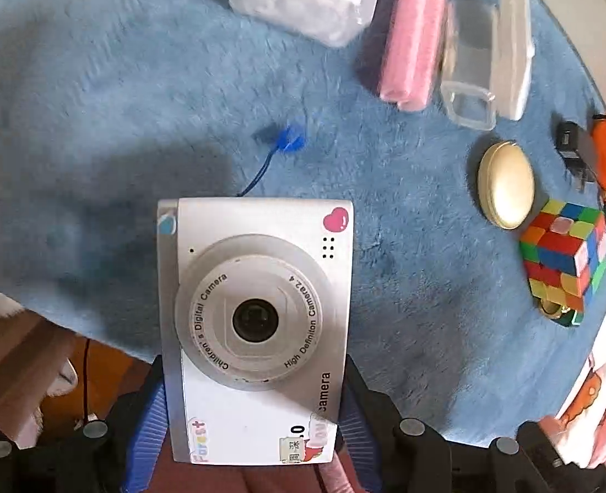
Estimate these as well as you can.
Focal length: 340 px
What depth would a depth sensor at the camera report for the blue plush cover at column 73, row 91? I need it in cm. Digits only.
13.4
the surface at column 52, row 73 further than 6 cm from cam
Yes.
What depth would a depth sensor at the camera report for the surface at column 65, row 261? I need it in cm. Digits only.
14.9
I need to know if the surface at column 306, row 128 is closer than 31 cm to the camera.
Yes.
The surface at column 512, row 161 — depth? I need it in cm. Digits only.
22.9
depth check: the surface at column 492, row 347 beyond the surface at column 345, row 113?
Yes.
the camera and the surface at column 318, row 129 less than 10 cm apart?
No.
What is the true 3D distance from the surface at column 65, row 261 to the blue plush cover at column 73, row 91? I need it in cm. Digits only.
9.4
